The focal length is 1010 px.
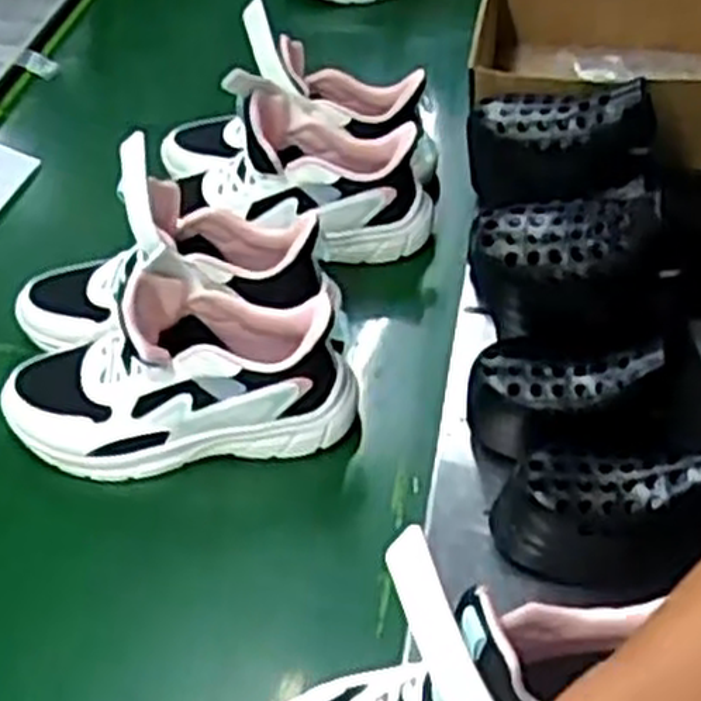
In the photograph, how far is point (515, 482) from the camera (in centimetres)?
65.7

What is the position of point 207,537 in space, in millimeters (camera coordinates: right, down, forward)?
(-105, 134, 760)

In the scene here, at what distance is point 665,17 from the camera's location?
103.6 cm

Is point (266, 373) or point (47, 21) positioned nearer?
point (266, 373)

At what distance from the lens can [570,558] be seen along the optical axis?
65.4 centimetres

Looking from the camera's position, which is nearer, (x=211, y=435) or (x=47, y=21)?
(x=211, y=435)

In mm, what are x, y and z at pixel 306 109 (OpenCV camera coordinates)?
(-40, -221, 900)

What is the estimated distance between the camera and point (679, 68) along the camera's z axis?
103.6cm

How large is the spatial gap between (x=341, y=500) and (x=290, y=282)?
170 mm

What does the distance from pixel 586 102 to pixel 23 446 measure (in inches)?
20.92

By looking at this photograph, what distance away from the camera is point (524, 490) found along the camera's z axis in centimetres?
64.6

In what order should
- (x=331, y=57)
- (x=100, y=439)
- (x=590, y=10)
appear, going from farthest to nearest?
(x=331, y=57) > (x=590, y=10) > (x=100, y=439)

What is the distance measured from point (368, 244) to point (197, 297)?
208mm

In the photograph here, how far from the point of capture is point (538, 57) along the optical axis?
42.98 inches

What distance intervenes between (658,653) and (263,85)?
23.31 inches

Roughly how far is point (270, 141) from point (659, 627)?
22.66 inches

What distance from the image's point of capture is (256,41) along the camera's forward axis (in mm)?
894

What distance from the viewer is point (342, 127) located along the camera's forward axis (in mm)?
921

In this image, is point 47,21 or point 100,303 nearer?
point 100,303

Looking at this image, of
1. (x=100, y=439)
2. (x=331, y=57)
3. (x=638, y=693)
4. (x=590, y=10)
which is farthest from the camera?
(x=331, y=57)

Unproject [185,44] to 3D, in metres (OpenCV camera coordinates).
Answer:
(-0.210, -0.388, 1.234)

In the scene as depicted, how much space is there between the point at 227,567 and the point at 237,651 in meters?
0.063

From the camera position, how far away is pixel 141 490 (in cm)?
77.8
